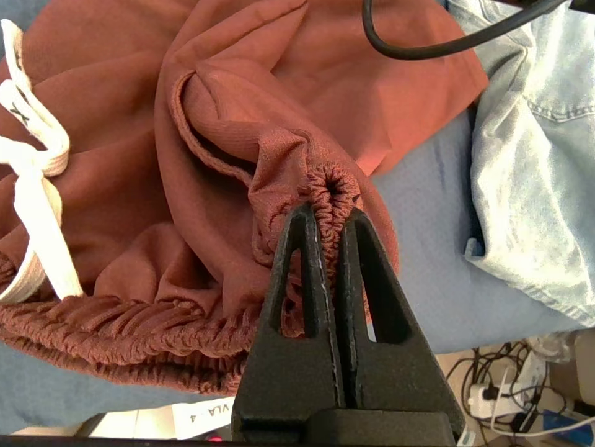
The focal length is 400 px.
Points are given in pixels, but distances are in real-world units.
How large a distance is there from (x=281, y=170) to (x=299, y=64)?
0.153m

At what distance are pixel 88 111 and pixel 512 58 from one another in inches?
15.52

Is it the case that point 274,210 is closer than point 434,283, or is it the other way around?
point 274,210

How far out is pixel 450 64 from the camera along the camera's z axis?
1.064 feet

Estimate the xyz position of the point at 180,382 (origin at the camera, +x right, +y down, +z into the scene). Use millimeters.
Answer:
(-43, 58, 145)

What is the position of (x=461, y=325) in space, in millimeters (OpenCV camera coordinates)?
(163, 102, 403)

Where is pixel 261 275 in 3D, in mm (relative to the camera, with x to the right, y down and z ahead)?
(-14, 20, 154)

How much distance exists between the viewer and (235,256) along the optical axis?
16.3 centimetres

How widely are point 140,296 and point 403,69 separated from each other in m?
0.239

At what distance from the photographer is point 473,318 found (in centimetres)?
41.1

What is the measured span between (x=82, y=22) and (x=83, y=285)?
144 mm

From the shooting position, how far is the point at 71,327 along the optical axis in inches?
5.82

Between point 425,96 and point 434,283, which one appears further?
point 434,283

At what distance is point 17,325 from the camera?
0.145 m

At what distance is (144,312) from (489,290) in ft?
1.228

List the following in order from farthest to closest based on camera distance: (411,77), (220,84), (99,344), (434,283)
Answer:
(434,283) > (411,77) > (220,84) > (99,344)

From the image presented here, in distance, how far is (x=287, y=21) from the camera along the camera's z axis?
0.255 m

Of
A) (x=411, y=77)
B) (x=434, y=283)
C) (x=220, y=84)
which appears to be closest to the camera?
(x=220, y=84)

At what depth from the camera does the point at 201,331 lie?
0.472 ft

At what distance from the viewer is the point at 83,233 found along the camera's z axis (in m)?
0.184

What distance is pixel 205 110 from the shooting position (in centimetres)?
17.7

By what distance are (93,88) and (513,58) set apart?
38.9 centimetres

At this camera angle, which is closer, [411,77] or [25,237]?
[25,237]
